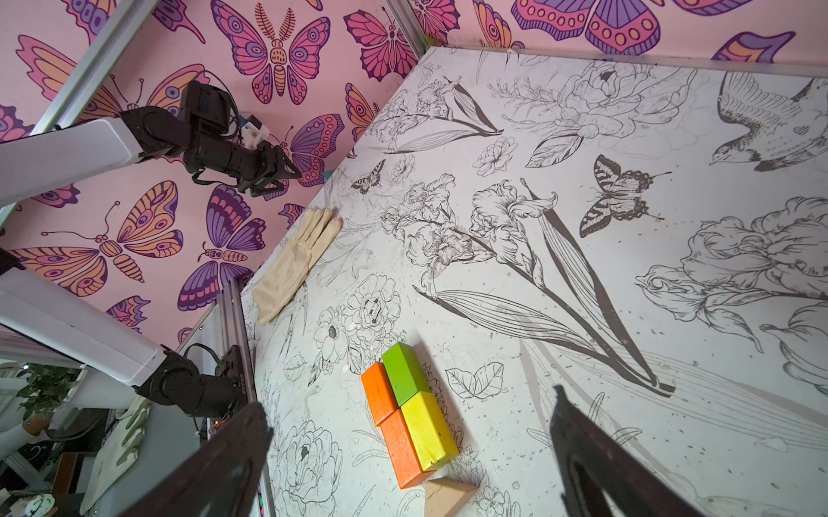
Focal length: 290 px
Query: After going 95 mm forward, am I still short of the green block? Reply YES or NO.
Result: YES
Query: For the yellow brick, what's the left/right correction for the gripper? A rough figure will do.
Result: Right 24 mm
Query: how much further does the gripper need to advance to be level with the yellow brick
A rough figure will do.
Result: 115 mm
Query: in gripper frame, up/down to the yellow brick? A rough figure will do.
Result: Down 188 mm
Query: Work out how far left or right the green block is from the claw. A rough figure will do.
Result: Left 1 mm
